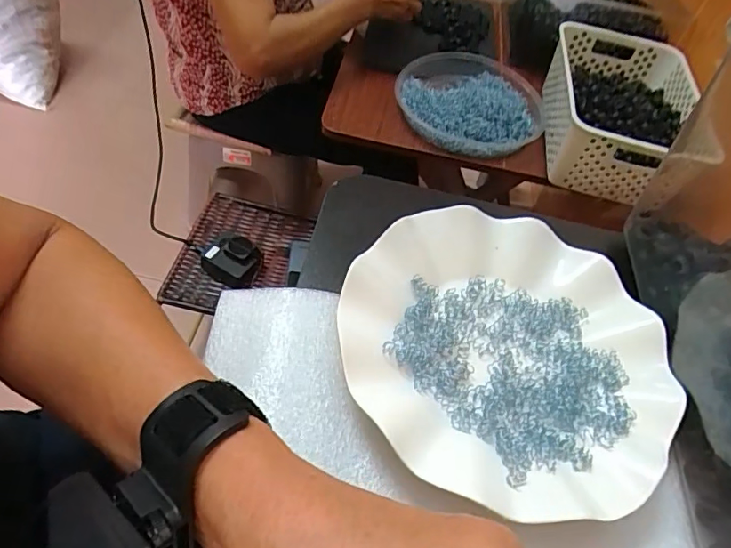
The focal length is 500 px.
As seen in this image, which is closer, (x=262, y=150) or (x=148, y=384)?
(x=148, y=384)

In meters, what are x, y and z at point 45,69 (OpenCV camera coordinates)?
(-0.867, -0.553, 1.356)

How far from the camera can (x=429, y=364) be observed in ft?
0.895

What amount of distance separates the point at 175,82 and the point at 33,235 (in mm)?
759

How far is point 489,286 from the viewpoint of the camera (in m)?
0.314

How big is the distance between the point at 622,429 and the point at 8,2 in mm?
1579

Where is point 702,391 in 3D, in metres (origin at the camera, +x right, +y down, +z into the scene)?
(0.170, 0.059, 0.252)

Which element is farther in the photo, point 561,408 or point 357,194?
point 357,194

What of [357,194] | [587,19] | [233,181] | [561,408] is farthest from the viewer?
[233,181]

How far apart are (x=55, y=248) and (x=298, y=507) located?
20.5 centimetres

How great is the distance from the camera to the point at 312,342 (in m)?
0.278

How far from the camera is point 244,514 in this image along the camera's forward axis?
0.164m

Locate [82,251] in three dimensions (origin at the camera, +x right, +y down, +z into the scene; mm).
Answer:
(-159, -13, 281)

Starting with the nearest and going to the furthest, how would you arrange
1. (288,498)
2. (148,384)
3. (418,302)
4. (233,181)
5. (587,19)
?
1. (288,498)
2. (148,384)
3. (418,302)
4. (587,19)
5. (233,181)

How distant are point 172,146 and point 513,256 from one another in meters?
0.913

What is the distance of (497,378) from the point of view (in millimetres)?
274

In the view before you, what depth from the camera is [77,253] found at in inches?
10.89

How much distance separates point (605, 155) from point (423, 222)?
475 mm

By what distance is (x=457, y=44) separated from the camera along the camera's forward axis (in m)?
0.962

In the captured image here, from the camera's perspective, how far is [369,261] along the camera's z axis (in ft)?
0.961

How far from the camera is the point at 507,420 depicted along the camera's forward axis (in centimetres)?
25.8

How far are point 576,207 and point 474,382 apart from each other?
54.4 cm

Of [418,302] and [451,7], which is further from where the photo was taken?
[451,7]
